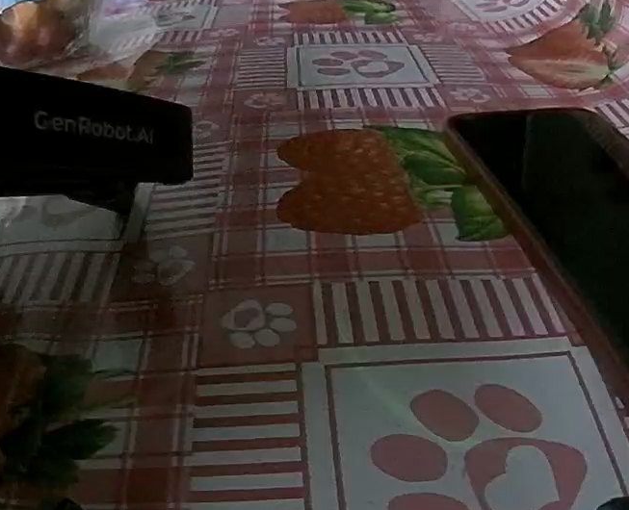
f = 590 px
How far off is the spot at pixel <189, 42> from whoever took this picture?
0.363 m

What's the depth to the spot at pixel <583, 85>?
0.290 m

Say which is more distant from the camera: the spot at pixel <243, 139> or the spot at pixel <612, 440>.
the spot at pixel <243, 139>

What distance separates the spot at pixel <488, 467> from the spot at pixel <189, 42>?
0.328 m

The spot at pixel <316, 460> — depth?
0.125 m

